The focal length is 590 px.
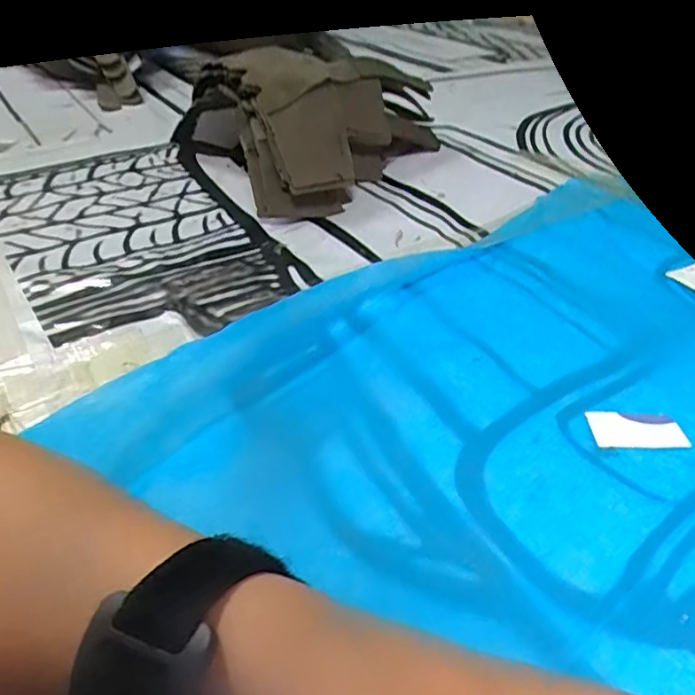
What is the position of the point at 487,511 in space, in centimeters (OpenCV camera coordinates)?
(6.0, 7.0, 25.1)

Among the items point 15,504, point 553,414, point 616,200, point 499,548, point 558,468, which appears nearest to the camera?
point 15,504

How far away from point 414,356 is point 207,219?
258mm

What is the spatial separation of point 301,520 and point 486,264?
24.3 centimetres

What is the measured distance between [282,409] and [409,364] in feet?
0.249

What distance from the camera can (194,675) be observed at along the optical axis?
0.127 meters

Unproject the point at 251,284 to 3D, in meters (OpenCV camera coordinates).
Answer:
(-0.064, -0.042, 0.389)

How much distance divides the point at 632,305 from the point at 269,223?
274mm

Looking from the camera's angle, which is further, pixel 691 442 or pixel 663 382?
pixel 663 382

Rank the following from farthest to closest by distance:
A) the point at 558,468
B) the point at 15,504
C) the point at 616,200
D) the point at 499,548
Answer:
the point at 616,200 > the point at 558,468 > the point at 499,548 > the point at 15,504

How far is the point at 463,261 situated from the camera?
1.338ft

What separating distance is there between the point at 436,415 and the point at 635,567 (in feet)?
0.352

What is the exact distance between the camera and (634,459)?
0.907ft

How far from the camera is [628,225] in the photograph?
462mm

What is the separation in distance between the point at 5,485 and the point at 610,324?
32.7 cm

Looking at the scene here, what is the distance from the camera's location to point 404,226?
1.529ft

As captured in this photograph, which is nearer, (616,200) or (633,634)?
(633,634)

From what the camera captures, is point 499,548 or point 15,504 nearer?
point 15,504

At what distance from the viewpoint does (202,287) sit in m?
0.385

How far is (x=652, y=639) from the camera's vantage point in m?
0.209

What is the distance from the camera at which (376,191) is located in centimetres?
52.6

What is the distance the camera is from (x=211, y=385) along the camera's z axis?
11.70 inches

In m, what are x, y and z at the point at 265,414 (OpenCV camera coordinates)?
(-0.041, 0.033, 0.294)
